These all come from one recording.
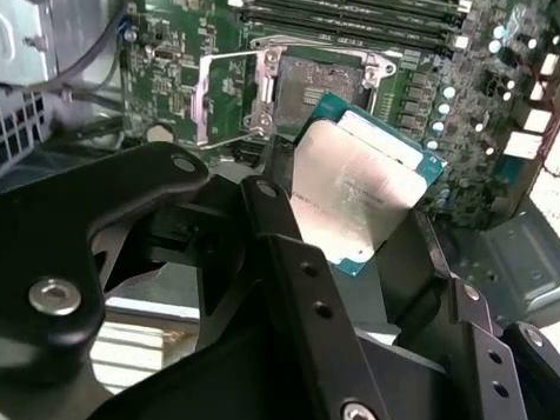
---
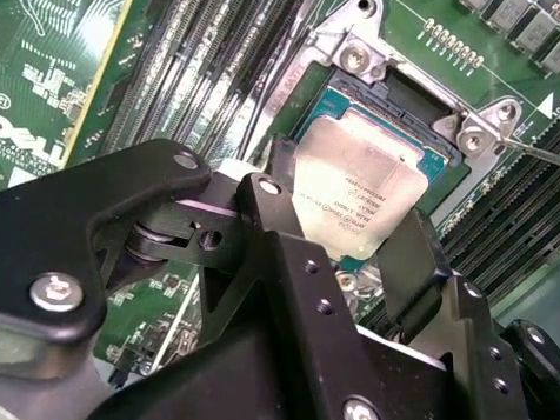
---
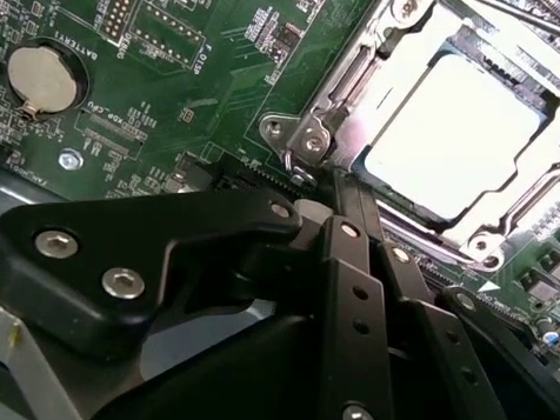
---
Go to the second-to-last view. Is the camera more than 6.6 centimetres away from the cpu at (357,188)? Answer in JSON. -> {"estimate": true}
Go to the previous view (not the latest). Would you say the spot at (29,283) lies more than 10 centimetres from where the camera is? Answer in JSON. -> {"estimate": false}
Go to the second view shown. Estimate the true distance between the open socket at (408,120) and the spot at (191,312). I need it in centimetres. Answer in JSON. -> {"estimate_cm": 12.1}
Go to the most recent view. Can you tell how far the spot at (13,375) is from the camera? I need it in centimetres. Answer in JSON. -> {"estimate_cm": 7.7}
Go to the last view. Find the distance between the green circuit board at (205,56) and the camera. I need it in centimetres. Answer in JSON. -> {"estimate_cm": 14.2}
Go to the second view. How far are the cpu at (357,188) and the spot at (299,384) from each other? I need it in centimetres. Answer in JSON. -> {"estimate_cm": 9.2}
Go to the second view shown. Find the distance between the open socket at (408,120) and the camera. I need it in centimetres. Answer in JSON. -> {"estimate_cm": 14.8}
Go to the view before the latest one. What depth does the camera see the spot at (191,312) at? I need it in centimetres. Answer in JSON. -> {"estimate_cm": 20.3}
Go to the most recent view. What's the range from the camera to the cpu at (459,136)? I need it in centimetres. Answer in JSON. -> {"estimate_cm": 14.0}
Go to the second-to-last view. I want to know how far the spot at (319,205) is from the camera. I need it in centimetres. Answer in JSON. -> {"estimate_cm": 15.4}
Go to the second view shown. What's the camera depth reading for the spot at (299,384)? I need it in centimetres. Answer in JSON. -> {"estimate_cm": 6.7}
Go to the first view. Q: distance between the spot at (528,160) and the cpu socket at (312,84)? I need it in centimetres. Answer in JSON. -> {"estimate_cm": 16.9}
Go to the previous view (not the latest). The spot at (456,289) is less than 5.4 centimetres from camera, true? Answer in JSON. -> {"estimate": false}
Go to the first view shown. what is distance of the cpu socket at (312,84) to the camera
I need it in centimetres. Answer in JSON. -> {"estimate_cm": 33.8}
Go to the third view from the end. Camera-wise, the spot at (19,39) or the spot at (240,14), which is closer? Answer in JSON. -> {"estimate": "spot at (19,39)"}
